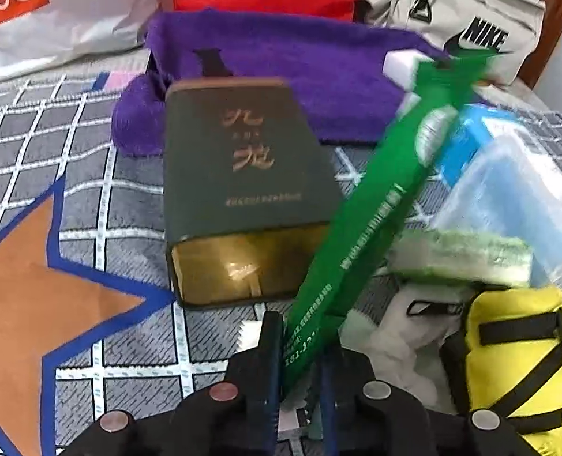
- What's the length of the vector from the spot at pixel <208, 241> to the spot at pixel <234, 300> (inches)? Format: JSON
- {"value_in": 2.1}
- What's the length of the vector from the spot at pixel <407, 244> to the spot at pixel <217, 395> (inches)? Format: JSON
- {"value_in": 4.9}
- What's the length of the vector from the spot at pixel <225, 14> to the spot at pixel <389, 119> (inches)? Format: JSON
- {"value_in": 9.1}
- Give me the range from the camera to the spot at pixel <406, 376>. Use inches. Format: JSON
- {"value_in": 5.7}
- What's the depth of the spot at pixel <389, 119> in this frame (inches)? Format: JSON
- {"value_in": 10.0}
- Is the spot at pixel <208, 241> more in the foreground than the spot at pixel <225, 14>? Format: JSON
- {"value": true}
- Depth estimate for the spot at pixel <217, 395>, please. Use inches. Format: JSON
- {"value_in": 2.9}
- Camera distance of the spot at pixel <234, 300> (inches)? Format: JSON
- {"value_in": 6.9}
